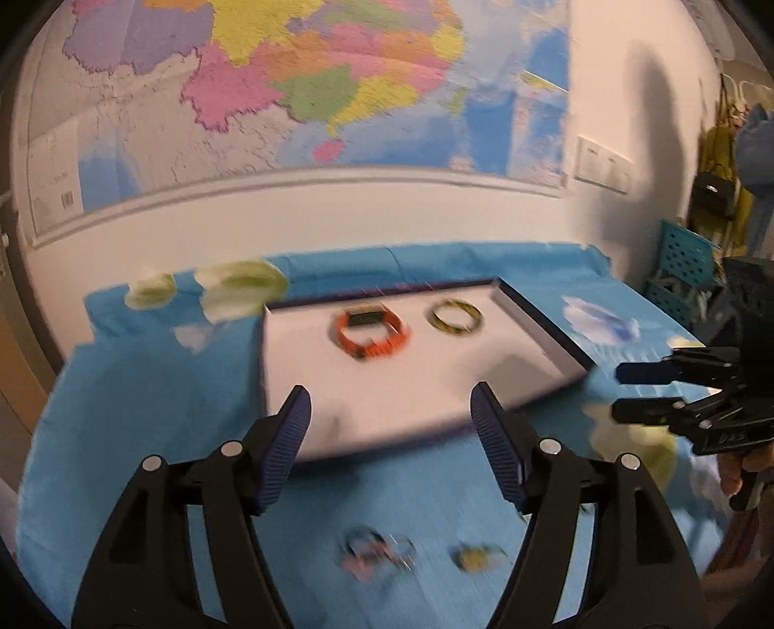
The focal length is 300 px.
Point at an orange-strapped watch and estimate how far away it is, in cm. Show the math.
Position in the image: (372, 315)
Edge pixels: (336, 338), (406, 326)
Size in the image = √((406 − 336)² + (338 − 326)²) = 71 px
True size ≈ 7.1 cm
Distance from the camera = focal length × true size ÷ size in the image = 300 × 7.1 ÷ 71 = 30.0 cm
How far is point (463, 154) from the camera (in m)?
0.372
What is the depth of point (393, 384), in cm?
25.4
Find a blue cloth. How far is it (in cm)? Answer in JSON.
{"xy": [178, 418], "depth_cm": 19.2}
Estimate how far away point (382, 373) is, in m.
0.264
